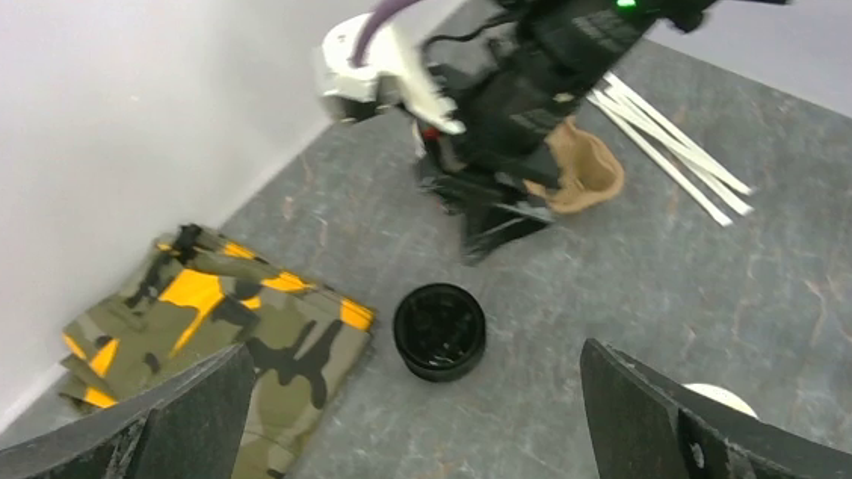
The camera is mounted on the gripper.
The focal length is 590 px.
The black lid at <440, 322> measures 9 cm across.
